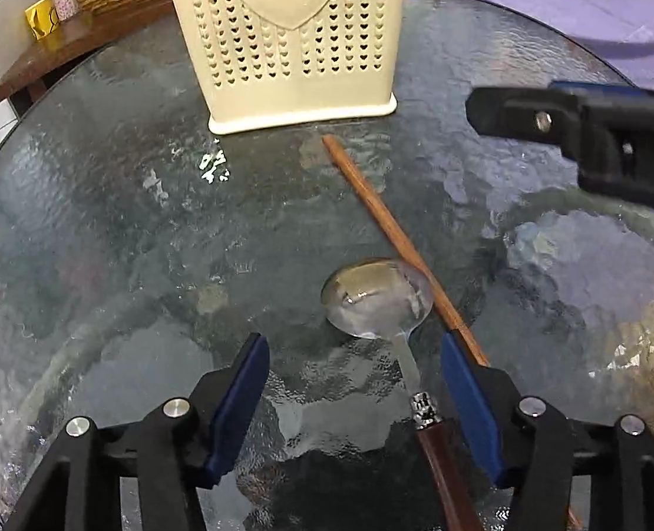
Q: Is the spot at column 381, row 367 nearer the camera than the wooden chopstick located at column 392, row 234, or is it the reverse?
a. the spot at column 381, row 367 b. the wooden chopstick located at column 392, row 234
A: a. the spot at column 381, row 367
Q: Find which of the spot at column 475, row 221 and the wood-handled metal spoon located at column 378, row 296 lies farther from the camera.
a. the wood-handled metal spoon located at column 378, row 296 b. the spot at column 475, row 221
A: b. the spot at column 475, row 221
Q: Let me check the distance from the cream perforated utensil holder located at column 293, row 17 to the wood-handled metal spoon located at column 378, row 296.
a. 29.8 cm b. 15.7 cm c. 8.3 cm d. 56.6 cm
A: b. 15.7 cm
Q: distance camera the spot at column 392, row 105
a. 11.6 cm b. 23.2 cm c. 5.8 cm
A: b. 23.2 cm
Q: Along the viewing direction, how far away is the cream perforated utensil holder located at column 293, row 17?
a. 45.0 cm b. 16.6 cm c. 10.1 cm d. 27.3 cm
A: b. 16.6 cm
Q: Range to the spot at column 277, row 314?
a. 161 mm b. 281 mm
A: a. 161 mm
